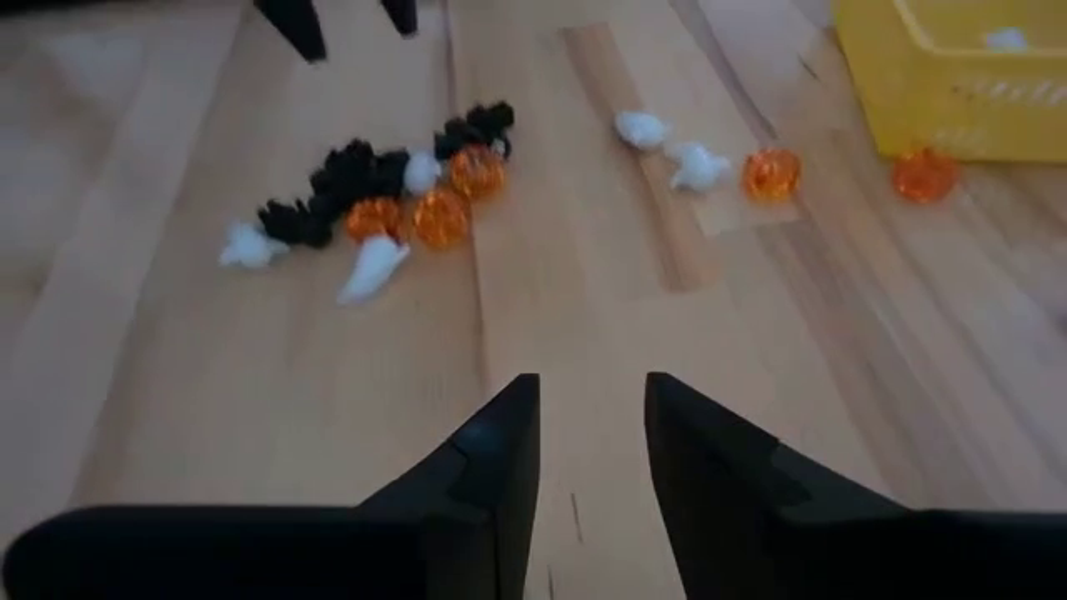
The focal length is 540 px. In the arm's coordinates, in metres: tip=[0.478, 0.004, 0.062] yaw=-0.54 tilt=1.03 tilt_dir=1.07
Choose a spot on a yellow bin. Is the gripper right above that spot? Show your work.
Yellow bin: pixel (969, 99)
Where the gripper would land: (589, 501)
Error right in the image ~ 0.150 m
Error up in the image ~ 0.132 m
Image right, in the arm's axes = (cos(yaw), sin(yaw)) = (cos(-0.54), sin(-0.54)) = (0.858, -0.514)
Image up, in the arm's axes = (-sin(yaw), cos(yaw)) = (0.514, 0.858)
Move = error right * image right + error up * image up = 0.150 * (0.858, -0.514) + 0.132 * (0.514, 0.858) = (0.197, 0.036) m
New position = tip + move = (0.478, 0.004) + (0.197, 0.036) = (0.675, 0.040) m
Length of the move = sqrt(0.197**2 + 0.036**2) = 0.200 m
Lined up (within 0.02 m)? 0.200 >= 0.02, so no
